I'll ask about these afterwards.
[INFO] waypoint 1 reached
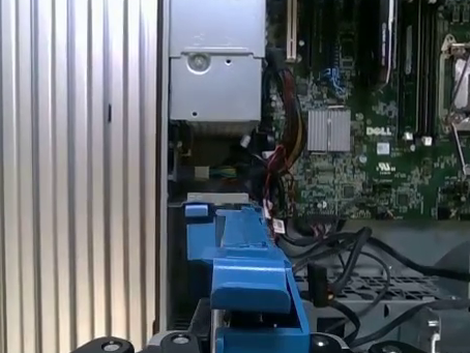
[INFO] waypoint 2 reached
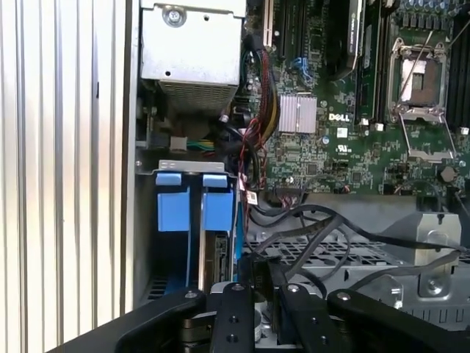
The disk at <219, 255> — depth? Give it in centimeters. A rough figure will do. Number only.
21
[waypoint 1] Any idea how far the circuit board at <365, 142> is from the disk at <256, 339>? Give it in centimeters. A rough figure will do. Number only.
36
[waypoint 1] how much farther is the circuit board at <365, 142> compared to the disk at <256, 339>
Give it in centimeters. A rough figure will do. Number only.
33
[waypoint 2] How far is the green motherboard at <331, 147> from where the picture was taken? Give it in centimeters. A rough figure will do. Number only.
35
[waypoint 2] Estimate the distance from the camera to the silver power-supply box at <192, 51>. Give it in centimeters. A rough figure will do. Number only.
18
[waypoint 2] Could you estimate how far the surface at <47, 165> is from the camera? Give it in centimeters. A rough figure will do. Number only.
33
